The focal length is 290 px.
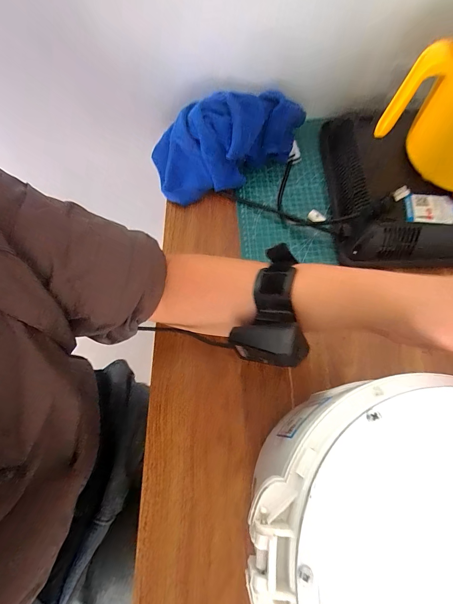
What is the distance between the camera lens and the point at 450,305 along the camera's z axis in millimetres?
177

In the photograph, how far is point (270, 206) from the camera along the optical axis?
1.500ft

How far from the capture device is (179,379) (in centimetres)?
35.9

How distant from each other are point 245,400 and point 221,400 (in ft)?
0.097

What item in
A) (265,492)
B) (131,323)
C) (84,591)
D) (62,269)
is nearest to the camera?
(265,492)

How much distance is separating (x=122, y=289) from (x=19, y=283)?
0.266ft

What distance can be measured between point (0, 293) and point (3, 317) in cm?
1.9

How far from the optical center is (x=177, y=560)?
28.2cm

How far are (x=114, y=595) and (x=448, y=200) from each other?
649 millimetres

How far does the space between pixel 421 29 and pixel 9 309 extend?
2.105 feet

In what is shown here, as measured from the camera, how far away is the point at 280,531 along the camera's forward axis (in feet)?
0.465

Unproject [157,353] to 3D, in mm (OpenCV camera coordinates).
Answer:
(-88, 68, 371)

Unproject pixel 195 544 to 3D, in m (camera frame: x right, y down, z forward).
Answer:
(-0.032, 0.253, 0.287)

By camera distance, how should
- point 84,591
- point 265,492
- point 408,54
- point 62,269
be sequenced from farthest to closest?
point 408,54 > point 84,591 > point 62,269 > point 265,492

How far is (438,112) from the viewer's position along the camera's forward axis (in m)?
0.350

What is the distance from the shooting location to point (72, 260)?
25.1 centimetres

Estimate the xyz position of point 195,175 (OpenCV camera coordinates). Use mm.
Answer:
(-49, -196, 463)

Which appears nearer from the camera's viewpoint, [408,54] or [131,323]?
[131,323]

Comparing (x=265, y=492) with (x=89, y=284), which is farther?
(x=89, y=284)

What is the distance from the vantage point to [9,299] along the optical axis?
0.213 m

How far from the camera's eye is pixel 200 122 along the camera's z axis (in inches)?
16.38

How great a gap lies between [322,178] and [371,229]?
0.484ft

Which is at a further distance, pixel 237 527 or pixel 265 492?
pixel 237 527
